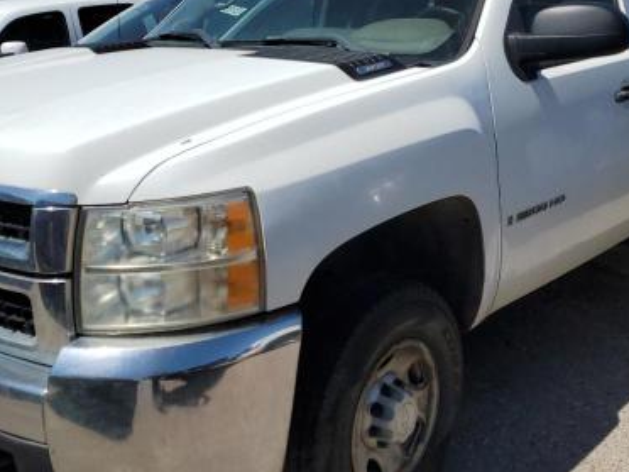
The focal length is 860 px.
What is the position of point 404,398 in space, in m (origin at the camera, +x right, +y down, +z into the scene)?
(0.28, 0.49, 2.68)

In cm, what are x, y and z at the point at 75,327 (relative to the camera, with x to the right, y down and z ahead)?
(-57, 22, 207)

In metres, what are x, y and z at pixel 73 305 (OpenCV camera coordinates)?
(-0.57, 0.16, 2.06)

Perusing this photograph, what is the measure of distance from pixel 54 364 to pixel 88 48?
2060mm

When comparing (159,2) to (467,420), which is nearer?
(467,420)

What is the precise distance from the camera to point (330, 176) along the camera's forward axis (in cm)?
227

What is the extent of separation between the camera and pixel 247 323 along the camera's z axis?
2118 millimetres

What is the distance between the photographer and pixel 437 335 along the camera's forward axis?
2.74m

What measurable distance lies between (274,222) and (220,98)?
49 cm

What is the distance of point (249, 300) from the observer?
6.88 ft

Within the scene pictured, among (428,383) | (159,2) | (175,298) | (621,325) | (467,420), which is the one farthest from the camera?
(159,2)

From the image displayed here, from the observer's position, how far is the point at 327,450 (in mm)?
2410

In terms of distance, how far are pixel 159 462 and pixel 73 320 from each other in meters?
0.39

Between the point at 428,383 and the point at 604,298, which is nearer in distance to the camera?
the point at 428,383

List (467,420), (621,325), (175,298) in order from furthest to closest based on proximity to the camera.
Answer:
(621,325) → (467,420) → (175,298)

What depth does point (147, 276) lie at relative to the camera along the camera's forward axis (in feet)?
6.70

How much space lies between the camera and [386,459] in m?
2.70

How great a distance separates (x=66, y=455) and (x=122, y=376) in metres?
0.26

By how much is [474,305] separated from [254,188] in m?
1.17

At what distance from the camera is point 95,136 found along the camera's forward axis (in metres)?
2.14

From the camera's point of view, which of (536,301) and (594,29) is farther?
(536,301)

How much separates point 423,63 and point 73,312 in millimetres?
1410

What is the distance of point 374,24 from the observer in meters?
3.20
